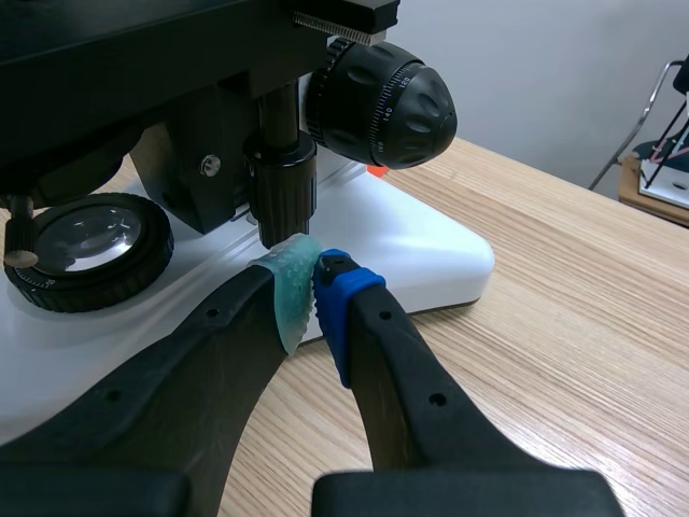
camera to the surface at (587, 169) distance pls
47 inches.
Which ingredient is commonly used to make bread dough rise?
Yeast.
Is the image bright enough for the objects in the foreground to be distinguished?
Yes, the scene is bright enough for the foreground objects to be distinguished clearly.
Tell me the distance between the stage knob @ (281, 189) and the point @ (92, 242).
4 inches.
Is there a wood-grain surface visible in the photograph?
Yes, a light wood-grain surface is visible.
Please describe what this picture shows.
A dark two-fingered gripper with teal and blue coverings at its tips reaches toward a black knob on an optical instrument with a white base, which stands on a light wood-grain table.
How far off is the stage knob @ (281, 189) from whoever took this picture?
6 inches.
